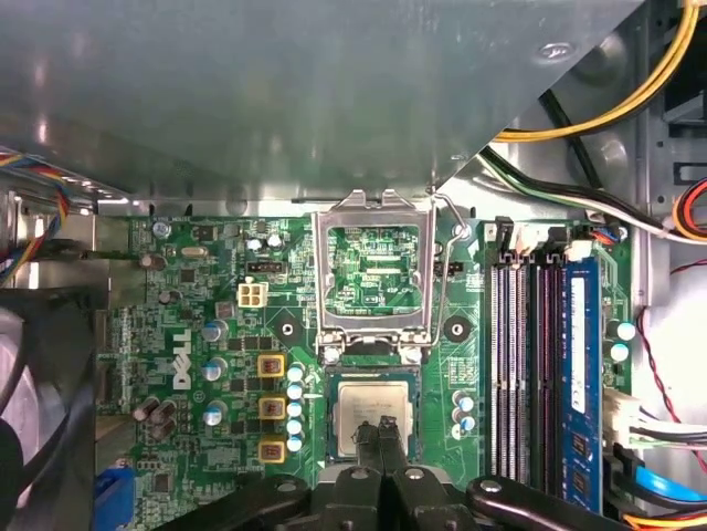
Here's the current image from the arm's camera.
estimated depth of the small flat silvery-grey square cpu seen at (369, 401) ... 18.8 cm
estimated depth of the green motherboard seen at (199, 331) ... 19.3 cm
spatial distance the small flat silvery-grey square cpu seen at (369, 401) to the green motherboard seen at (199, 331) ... 8.1 cm
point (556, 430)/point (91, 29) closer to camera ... Point (91, 29)
